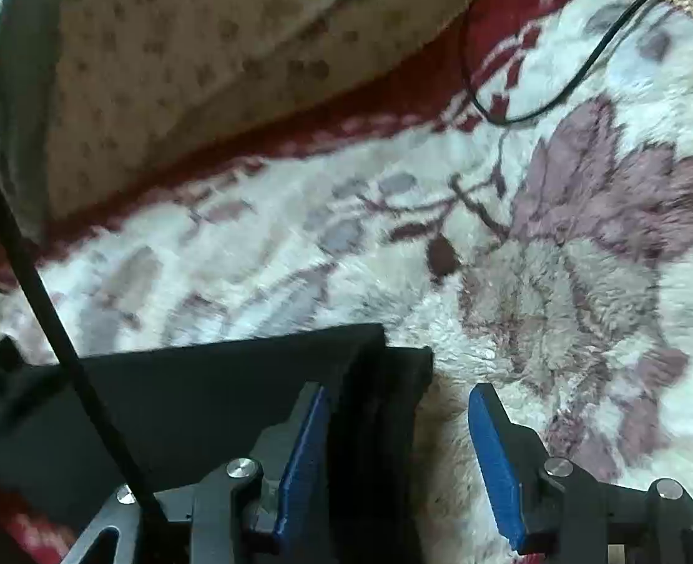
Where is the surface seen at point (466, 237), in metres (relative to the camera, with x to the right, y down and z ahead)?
(0.064, -0.024, 0.197)

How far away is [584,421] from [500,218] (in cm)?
12.1

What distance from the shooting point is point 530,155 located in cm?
18.7

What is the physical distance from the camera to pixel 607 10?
13.4 centimetres

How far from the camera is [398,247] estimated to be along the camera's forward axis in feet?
0.674

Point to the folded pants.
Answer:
(188, 415)

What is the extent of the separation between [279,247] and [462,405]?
15.0 cm

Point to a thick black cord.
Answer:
(34, 277)

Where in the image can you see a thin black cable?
[604, 44]

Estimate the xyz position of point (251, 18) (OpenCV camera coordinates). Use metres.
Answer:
(-0.118, -0.300, 0.357)

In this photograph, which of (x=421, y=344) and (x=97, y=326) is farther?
(x=97, y=326)

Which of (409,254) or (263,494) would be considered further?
(409,254)

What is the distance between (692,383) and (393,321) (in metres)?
0.132

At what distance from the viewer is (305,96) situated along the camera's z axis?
1.287 ft

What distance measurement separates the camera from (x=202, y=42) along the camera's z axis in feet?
1.253

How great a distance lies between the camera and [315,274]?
0.211m

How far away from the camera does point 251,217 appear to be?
10.59 inches

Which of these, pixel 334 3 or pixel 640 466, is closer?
pixel 640 466

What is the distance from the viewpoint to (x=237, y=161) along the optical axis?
36.7cm

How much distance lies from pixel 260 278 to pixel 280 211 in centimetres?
5.9
